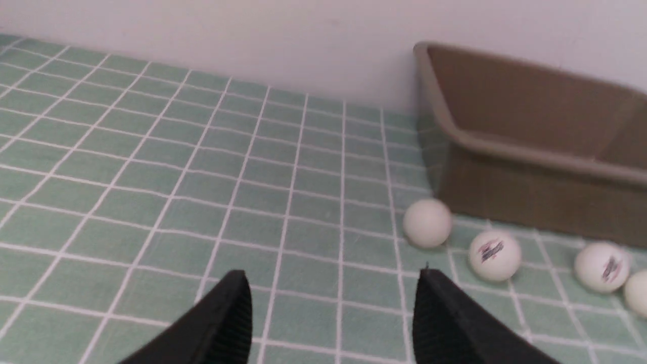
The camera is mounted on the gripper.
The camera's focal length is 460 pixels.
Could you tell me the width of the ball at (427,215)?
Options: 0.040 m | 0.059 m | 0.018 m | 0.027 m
0.040 m

